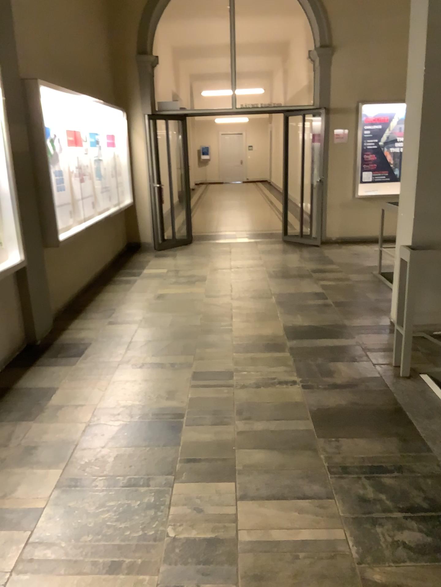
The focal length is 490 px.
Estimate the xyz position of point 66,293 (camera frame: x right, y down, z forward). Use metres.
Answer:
(-1.54, 0.07, 4.98)

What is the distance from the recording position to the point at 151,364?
3.78 m

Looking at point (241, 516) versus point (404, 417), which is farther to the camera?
point (404, 417)

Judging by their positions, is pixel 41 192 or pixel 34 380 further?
pixel 41 192

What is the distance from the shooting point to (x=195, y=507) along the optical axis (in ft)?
7.39

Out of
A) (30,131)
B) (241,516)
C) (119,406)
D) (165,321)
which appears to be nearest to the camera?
(241,516)

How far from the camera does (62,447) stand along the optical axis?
274 centimetres

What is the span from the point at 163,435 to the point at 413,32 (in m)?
3.42

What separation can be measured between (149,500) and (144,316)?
8.78 feet

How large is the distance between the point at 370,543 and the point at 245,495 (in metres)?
0.58

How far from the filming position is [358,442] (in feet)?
8.86

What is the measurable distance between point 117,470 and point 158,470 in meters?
0.21

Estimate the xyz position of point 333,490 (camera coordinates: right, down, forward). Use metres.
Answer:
(0.54, 0.96, 2.33)

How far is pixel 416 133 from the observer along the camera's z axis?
390 centimetres

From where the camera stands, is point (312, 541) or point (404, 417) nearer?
point (312, 541)

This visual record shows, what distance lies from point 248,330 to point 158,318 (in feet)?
3.04

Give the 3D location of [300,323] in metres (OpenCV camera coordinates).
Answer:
(0.75, 0.33, 4.55)

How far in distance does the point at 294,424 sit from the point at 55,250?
286 centimetres

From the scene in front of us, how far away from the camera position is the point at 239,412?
305 centimetres

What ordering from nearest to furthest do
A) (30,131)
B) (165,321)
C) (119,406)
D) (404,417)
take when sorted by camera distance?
1. (404,417)
2. (119,406)
3. (30,131)
4. (165,321)

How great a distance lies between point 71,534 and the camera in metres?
2.11

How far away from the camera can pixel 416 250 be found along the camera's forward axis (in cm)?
361

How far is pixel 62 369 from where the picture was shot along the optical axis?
12.3ft
